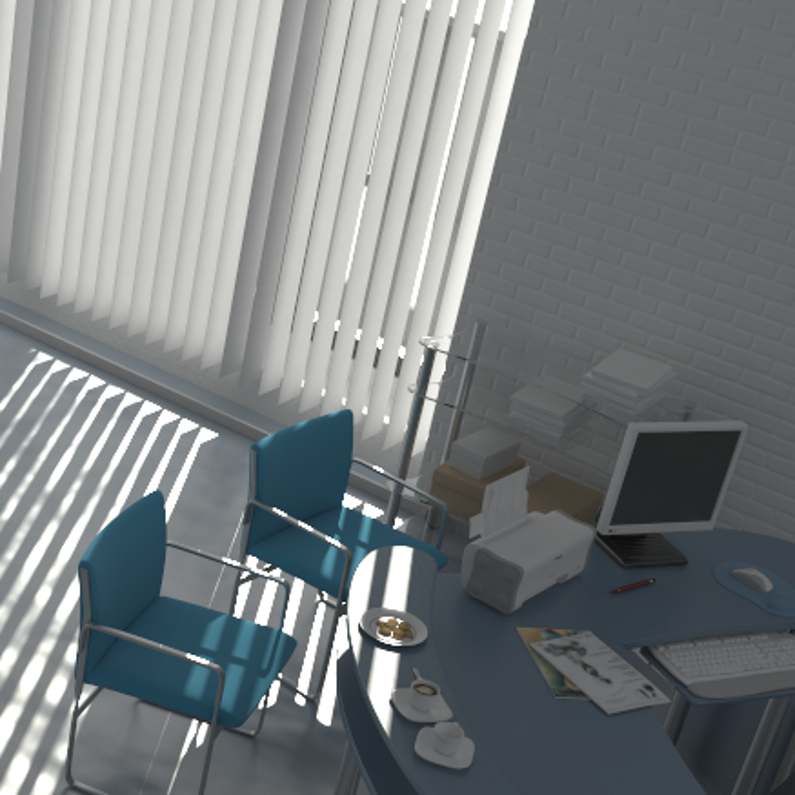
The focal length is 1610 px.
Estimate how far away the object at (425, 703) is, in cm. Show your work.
Opposite edges: (392, 704), (447, 704)
Real size ≈ 11.7 cm
Size in pixels = 447 − 392 = 55 px
Distance from the camera = focal length × real size / size in pixels = 1610 × 11.7 / 55 = 342.5 cm
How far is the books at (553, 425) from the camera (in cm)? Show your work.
Opposite edges: (508, 417), (588, 419)
Real size ≈ 27.3 cm
Size in pixels = √((588 − 508)² + (419 − 417)²) = 80 px
Distance from the camera = focal length × real size / size in pixels = 1610 × 27.3 / 80 = 549.4 cm
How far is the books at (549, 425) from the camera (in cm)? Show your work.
Opposite edges: (509, 415), (577, 422)
Real size ≈ 23.4 cm
Size in pixels = √((577 − 509)² + (422 − 415)²) = 68 px
Distance from the camera = focal length × real size / size in pixels = 1610 × 23.4 / 68 = 554.0 cm
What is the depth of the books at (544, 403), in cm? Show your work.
Opposite edges: (511, 395), (575, 412)
Real size ≈ 22.4 cm
Size in pixels = √((575 − 511)² + (412 − 395)²) = 66 px
Distance from the camera = focal length × real size / size in pixels = 1610 × 22.4 / 66 = 546.4 cm
